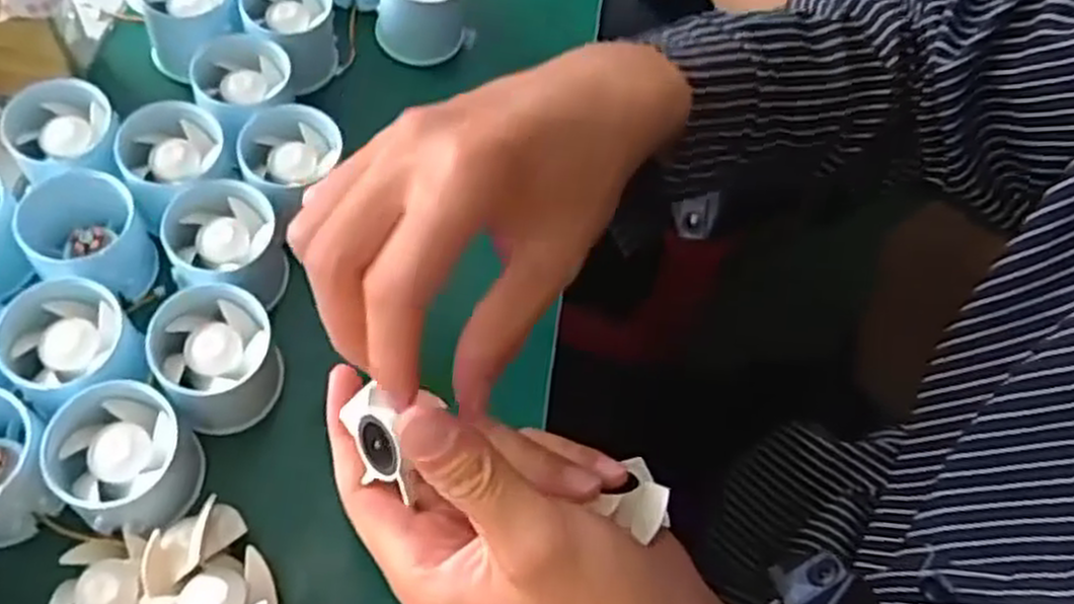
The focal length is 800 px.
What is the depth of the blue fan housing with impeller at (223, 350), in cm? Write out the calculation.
Endpoints: (215, 282), (215, 436)
Physical size ≈ 7.0 cm
Apparent size = 436 - 282 = 154 px
Distance from the camera = focal length × physical size / apparent size = 800 × 7.0 / 154 = 36.4 cm
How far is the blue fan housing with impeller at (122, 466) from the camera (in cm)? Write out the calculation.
Endpoints: (39, 458), (206, 459)
Physical size ≈ 7.0 cm
Apparent size = √((206 - 39)² + (459 - 458)²) = 167 px
Distance from the camera = focal length × physical size / apparent size = 800 × 7.0 / 167 = 33.5 cm
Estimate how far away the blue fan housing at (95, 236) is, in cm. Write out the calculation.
Endpoints: (16, 241), (155, 242)
Physical size ≈ 6.7 cm
Apparent size = √((155 - 16)² + (242 - 241)²) = 139 px
Distance from the camera = focal length × physical size / apparent size = 800 × 6.7 / 139 = 38.6 cm
